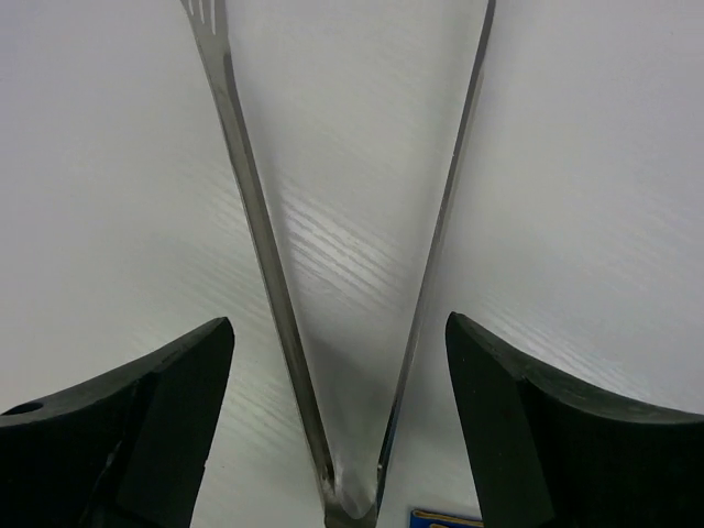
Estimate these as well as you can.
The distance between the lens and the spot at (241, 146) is 199 mm.
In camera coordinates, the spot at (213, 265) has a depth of 197 mm.
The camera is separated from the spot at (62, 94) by 212 mm.
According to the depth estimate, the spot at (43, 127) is 212 mm from the camera.
